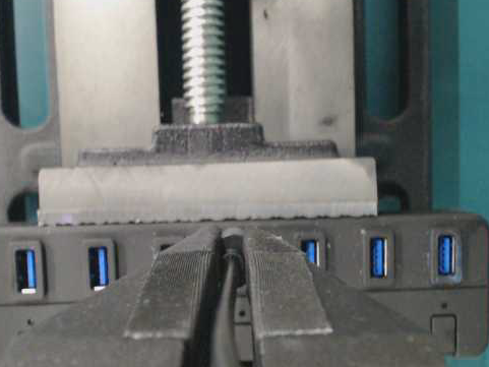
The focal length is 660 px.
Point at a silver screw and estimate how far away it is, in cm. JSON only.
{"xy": [207, 49], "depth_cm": 19.4}
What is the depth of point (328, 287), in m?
0.13
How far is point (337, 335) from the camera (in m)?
0.11
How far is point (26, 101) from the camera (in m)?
0.24
